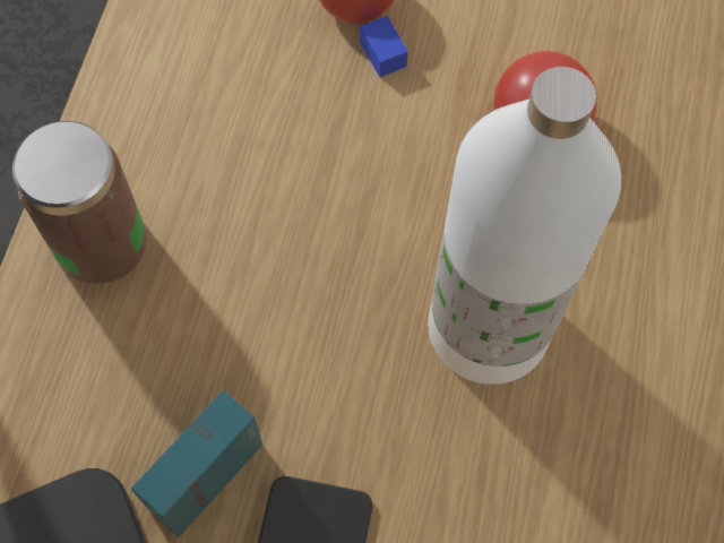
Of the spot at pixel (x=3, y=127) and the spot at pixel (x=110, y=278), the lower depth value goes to the spot at pixel (x=110, y=278).
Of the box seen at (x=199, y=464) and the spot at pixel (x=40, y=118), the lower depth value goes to the box seen at (x=199, y=464).
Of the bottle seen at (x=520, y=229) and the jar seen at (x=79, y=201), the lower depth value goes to the bottle.
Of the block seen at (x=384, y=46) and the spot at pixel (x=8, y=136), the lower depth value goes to the block seen at (x=384, y=46).
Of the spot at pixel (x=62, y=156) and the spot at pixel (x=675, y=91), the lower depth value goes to the spot at pixel (x=62, y=156).
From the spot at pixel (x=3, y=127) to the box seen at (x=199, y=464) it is 1.127 meters.
